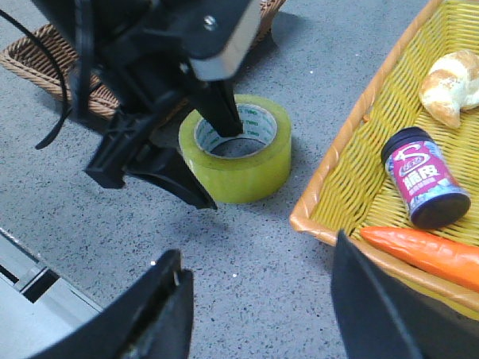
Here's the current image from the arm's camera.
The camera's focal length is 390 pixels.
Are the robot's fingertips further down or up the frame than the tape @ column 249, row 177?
In the frame, the robot's fingertips appear further down.

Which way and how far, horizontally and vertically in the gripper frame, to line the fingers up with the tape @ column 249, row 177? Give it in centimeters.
The sideways and vertical offset from the gripper's axis to the tape @ column 249, row 177 is 0.7cm to the left and 6.2cm down.

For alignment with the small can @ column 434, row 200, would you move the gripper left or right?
Right, no doubt.

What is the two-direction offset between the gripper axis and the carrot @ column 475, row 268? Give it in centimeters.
In the gripper's frame, pointing the fingers straight at the carrot @ column 475, row 268 calls for a shift of 15.2cm to the right and 9.1cm down.

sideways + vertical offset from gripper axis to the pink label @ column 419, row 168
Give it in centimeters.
It's 13.3cm to the right and 4.3cm down.

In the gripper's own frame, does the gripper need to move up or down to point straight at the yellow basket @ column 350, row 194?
Move the gripper down.

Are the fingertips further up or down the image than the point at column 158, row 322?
The fingertips are further up in the image.

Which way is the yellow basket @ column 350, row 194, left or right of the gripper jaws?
Right.

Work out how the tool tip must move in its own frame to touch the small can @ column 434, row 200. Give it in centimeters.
You'd move 13.6cm to the right, 5.9cm down and 17.8cm forward.

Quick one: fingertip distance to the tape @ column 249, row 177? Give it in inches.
Roughly 9.5in.

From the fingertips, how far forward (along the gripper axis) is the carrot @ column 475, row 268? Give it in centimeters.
Looks like 13.7cm.

